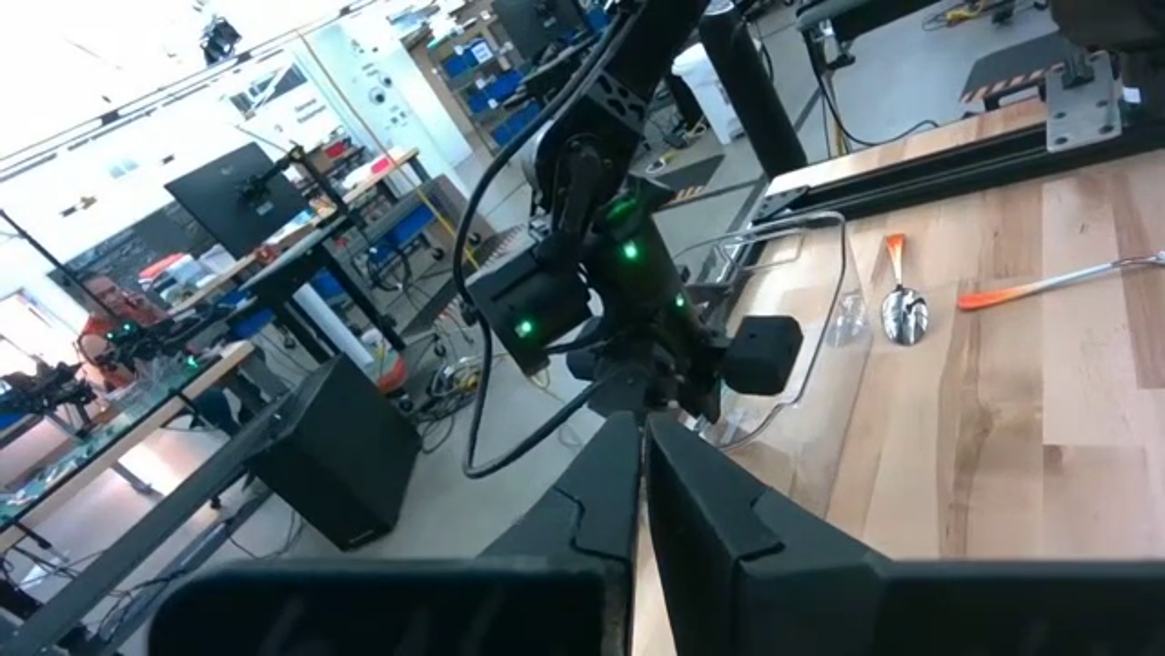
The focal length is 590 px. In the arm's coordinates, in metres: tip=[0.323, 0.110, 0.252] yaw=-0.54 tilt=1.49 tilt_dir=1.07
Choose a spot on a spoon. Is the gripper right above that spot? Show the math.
Spoon: pixel (903, 307)
Spot straight below the gripper: below the picture
Gap right in the picture ≈ 0.157 m
Gap up in the picture ≈ 0.353 m
Picture right, in the arm's axes = (cos(yaw), sin(yaw)) = (cos(-0.54), sin(-0.54)) = (0.858, -0.514)
Picture up, in the arm's axes = (-sin(yaw), cos(yaw)) = (0.514, 0.858)
Move = gap right × picture right + gap up × picture up = 0.157 × (0.858, -0.514) + 0.353 × (0.514, 0.858) = (0.316, 0.222) m
Goal = tip + move = (0.323, 0.110) + (0.316, 0.222) = (0.639, 0.332) m
Distance to move = √(0.316² + 0.222²) = 0.386 m
Lined up (within 0.02 m)? 0.386 ≥ 0.02, so no
